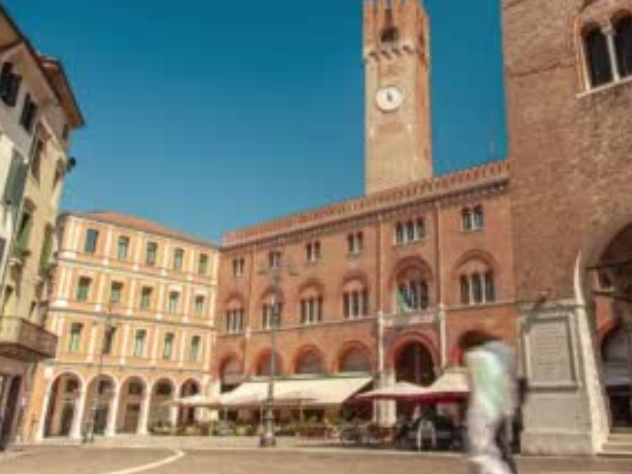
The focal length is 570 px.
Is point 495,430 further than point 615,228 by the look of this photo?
No

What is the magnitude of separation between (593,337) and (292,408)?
24.3m

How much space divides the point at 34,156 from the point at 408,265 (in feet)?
63.5

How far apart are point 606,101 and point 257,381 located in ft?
95.4

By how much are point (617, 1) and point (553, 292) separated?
7472 mm

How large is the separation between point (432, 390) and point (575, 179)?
9.47 m

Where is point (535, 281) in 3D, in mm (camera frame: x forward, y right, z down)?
(13069, 5302, 1063)

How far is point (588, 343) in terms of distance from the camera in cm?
1207

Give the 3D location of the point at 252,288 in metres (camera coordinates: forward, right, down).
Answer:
(40.02, -4.13, 3.50)

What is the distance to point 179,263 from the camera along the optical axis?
44.5 meters

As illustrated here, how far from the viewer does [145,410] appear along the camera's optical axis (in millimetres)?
41133

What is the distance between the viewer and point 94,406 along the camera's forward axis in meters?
38.5

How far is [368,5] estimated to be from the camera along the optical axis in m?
51.1

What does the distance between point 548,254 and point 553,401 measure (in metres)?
3.37

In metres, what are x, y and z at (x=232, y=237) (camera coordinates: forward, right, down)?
(42.70, -5.87, -0.05)

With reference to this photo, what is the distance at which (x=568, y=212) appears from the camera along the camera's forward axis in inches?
508

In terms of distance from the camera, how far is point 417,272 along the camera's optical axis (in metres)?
32.2

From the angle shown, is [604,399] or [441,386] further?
[441,386]

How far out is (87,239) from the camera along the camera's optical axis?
4041 cm

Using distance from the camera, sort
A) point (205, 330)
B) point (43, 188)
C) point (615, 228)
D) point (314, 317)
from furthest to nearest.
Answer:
point (205, 330), point (314, 317), point (43, 188), point (615, 228)

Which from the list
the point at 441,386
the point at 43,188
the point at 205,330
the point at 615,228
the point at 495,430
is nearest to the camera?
the point at 495,430

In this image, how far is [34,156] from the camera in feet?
75.7

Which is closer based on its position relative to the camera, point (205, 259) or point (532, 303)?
point (532, 303)
